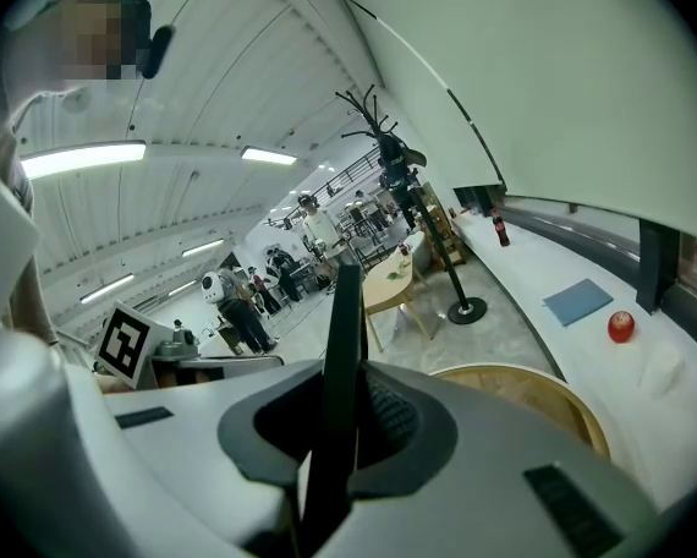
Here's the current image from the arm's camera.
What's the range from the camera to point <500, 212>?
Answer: It's roughly 4.3ft from the lens.
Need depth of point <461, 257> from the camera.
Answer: Depth: 6.3ft.
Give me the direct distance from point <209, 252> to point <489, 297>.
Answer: Somewhere around 18.1ft.
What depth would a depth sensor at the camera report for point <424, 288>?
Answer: Looks like 6.4ft.
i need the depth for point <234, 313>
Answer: Maybe 8.3ft.
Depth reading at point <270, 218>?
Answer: Roughly 14.2ft.
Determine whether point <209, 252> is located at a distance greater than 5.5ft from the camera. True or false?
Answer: true
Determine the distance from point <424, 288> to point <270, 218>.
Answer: Looks like 13.1ft.
